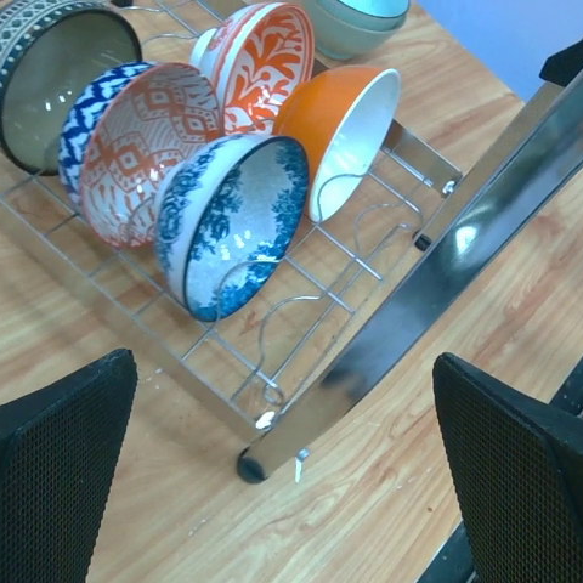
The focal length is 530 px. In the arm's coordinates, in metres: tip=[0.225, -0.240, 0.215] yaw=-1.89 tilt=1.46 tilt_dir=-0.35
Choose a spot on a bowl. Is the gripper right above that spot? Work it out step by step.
Bowl: at (231, 207)
Spot straight below the gripper: (185, 505)
Offset right in the picture: about -0.004 m
Offset up in the picture: about 0.159 m
Picture right, in the arm's axes = (cos(yaw), sin(yaw)) = (cos(-1.89), sin(-1.89)) = (-0.314, -0.949)
Picture up, in the arm's axes = (-sin(yaw), cos(yaw)) = (0.949, -0.314)
Move = offset right * picture right + offset up * picture up = -0.004 * (-0.314, -0.949) + 0.159 * (0.949, -0.314) = (0.152, -0.046) m
Target = tip + move = (0.225, -0.240) + (0.152, -0.046) = (0.377, -0.286) m
Distance to move = sqrt(0.152^2 + (-0.046)^2) = 0.159 m
Lined up (within 0.02 m)? 0.159 >= 0.02, so no
